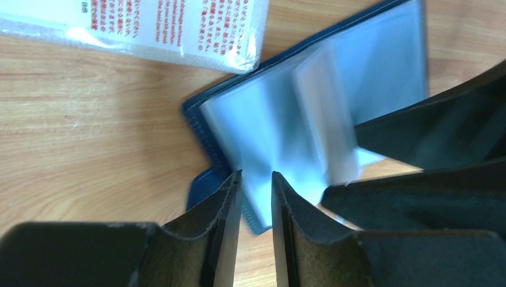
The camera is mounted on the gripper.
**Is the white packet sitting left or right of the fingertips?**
left

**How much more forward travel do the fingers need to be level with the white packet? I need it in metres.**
0.007 meters

